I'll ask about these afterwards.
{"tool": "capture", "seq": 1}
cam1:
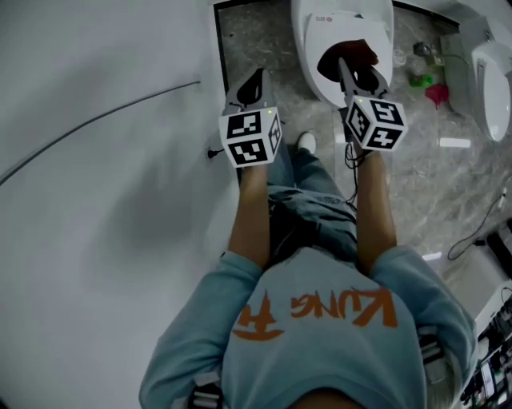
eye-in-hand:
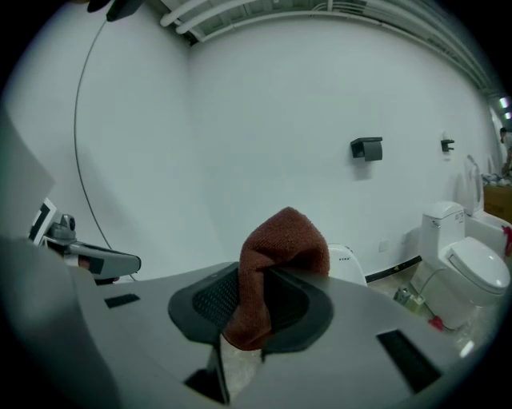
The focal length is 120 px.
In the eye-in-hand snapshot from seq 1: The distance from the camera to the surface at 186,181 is 73 cm.
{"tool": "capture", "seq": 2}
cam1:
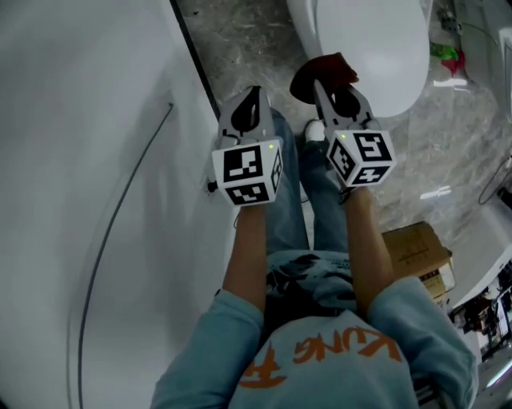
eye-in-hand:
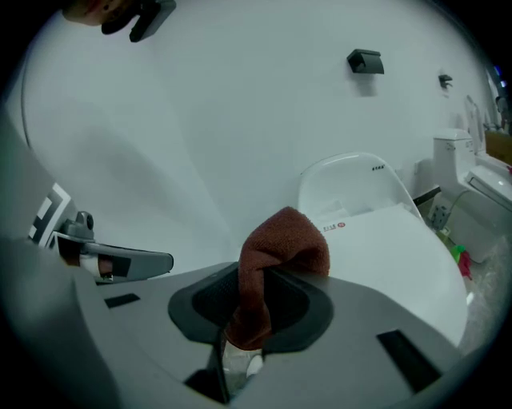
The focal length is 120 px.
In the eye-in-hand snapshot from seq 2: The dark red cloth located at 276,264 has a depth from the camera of 9 cm.
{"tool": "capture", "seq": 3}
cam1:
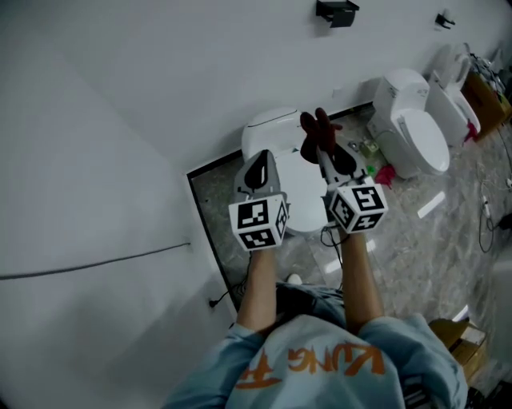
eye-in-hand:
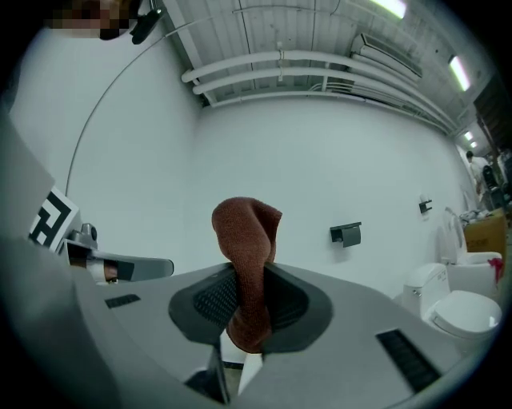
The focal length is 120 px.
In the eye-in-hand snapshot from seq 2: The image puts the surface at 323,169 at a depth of 34 cm.
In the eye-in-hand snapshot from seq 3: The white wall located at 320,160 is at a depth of 83 cm.
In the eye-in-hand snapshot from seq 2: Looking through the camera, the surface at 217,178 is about 72 cm away.
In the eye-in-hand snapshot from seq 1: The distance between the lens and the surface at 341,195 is 65 cm.
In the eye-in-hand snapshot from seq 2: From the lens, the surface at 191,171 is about 66 cm away.
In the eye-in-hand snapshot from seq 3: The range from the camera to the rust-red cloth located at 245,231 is 10 cm.
